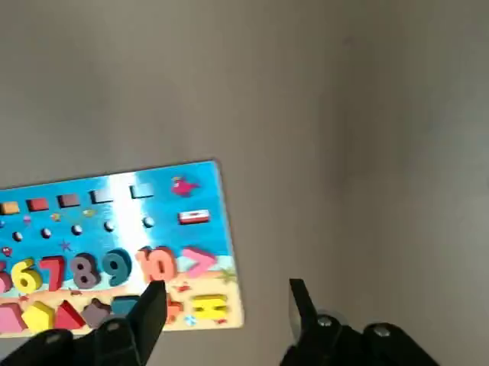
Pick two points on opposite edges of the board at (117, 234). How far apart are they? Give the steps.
Actual size ≈ 15.1 cm
Edge pixels: (114, 174), (121, 310)
Size in the image = √((121 − 114)² + (310 − 174)²) = 136 px
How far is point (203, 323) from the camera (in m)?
0.32
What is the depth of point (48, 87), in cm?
29.3
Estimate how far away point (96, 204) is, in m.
0.31
